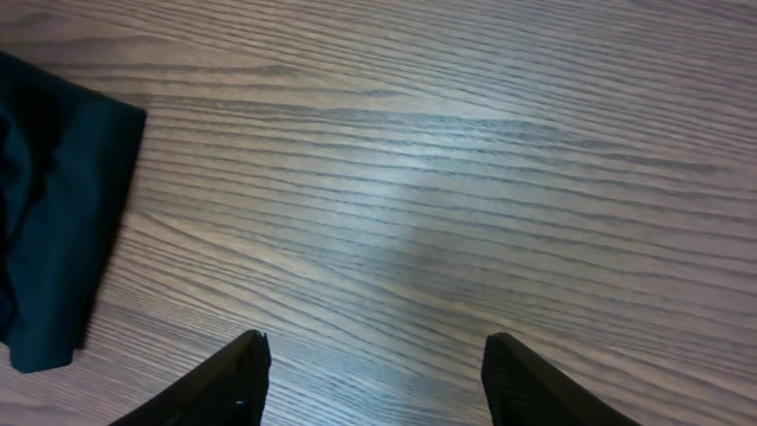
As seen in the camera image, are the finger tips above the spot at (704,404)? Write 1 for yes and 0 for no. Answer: 1
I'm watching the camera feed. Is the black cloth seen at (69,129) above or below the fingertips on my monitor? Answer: above
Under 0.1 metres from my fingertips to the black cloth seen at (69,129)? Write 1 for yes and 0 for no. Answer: 0
